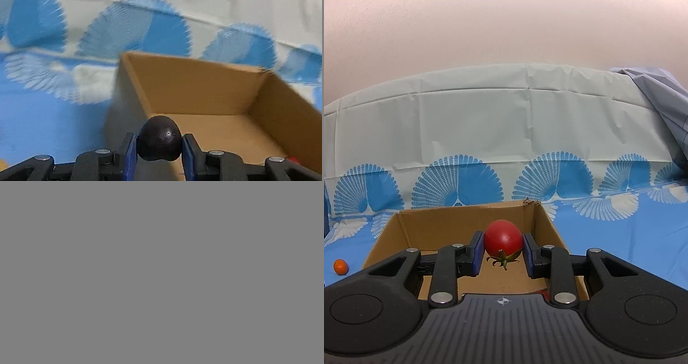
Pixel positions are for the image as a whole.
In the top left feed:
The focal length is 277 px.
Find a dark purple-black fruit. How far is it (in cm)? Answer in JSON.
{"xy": [160, 138], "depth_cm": 13.9}
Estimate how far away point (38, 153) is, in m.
0.337
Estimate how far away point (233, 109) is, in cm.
50.5
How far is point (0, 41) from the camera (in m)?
0.494
